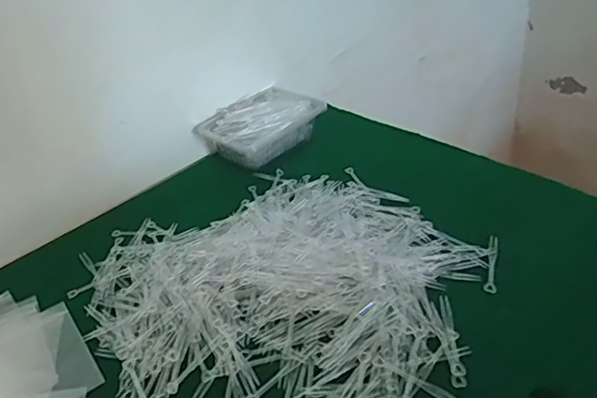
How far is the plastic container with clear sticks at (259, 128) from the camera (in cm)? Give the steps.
Edge pixels: (211, 152), (304, 95)
True size ≈ 17.5 cm
Size in pixels = √((304 - 211)² + (152 - 95)²) = 109 px
Focal length ≈ 530 px
Depth = focal length · true size / size in pixels = 530 · 17.5 / 109 = 85.1 cm
